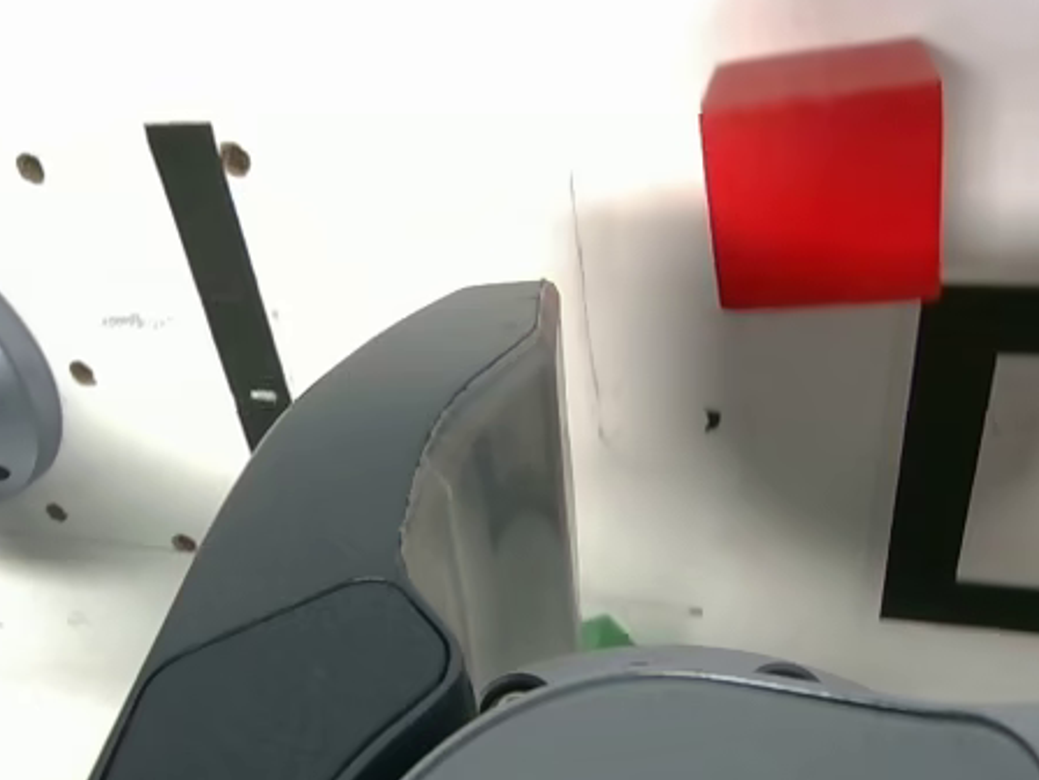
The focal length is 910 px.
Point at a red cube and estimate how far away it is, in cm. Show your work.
Pixel: (819, 140)
Edges: (706, 182), (940, 167)
Size in the image = sqrt((940 - 706)^2 + (182 - 167)^2) = 234 px
Actual size: about 3.9 cm
Distance from the camera = focal length * actual size / size in the image = 910 * 3.9 / 234 = 15.2 cm
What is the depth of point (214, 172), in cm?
23.4
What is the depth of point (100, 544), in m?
0.33
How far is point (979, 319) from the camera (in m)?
0.21
